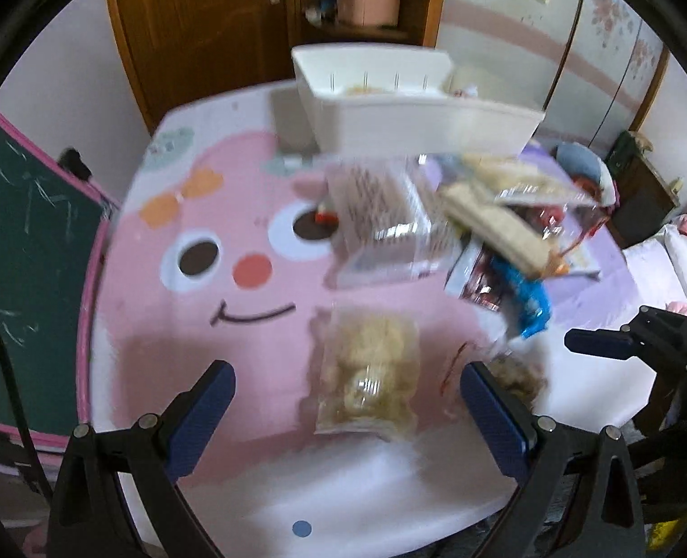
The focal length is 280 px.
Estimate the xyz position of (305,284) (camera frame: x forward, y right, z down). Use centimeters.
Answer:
(21.8, -3.0, 0.4)

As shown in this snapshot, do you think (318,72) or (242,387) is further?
(318,72)

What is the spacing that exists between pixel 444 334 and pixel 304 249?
0.441ft

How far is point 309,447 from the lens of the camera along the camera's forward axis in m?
0.158

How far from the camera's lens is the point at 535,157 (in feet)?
1.114

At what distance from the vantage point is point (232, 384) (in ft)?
0.338

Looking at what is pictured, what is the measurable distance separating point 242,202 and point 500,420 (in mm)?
274

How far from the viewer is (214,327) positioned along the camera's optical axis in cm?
19.7

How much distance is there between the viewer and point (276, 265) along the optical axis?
0.225m

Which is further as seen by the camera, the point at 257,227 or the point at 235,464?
the point at 257,227

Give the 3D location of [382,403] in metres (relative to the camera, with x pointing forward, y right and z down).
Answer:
(0.143, 0.022, 0.070)

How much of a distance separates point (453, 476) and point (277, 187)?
0.302 meters

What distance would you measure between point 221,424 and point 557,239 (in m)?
0.349

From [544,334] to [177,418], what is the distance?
0.878 feet

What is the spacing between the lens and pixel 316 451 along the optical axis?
0.515 feet

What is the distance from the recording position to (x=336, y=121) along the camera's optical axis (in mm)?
231

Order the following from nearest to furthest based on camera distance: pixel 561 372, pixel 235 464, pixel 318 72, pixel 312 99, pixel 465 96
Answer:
1. pixel 235 464
2. pixel 561 372
3. pixel 312 99
4. pixel 465 96
5. pixel 318 72

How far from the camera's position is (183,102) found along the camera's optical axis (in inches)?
42.23

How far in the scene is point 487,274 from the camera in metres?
0.212

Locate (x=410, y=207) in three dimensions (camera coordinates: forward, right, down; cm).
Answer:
(19.7, 5.0, -5.3)

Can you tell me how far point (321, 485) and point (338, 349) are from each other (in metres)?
0.095

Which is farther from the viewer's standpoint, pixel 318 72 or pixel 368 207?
pixel 318 72

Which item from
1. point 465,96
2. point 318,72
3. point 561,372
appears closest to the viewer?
point 561,372
